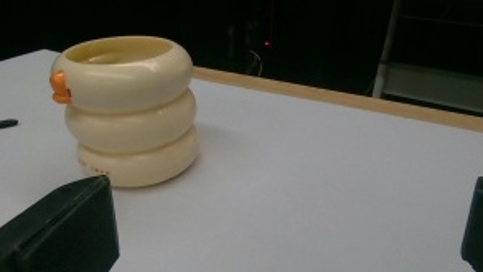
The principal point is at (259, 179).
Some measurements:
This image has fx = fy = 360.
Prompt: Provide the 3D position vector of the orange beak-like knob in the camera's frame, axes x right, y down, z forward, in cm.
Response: (-13.3, -6.6, 23.6)

